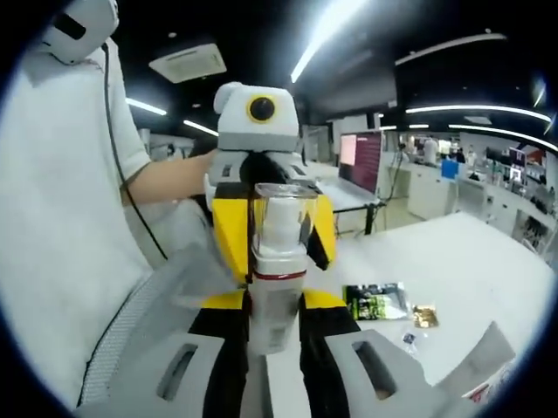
So which is further, pixel (169,261) or pixel (338,189)?
pixel (338,189)
Pixel (332,291) is how far from the camera?
around 38.9 cm
the depth at pixel (291,112)?
around 15.7 cm
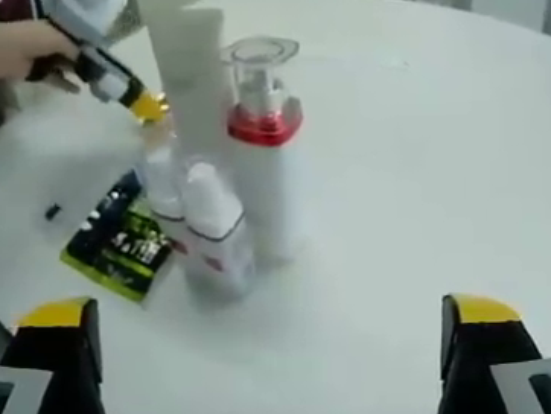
So which is further, pixel (306,324) or pixel (163,257)?
pixel (163,257)
Pixel (143,2) is how far from the camera?
around 234.9 cm
the depth at pixel (222,105)?
around 18.5 cm
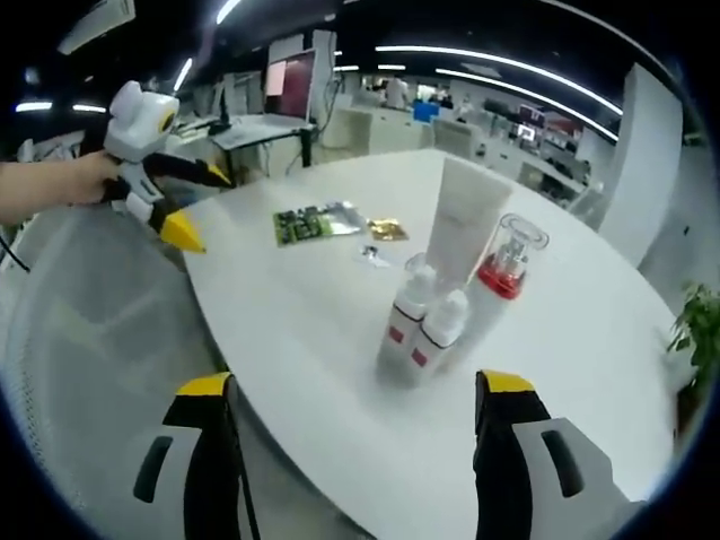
So which is further, pixel (228,298) or pixel (375,75)?
pixel (375,75)
Pixel (358,426) is how far from the camera?
around 18.5 cm
the depth at pixel (500,403)?
around 7.2 cm
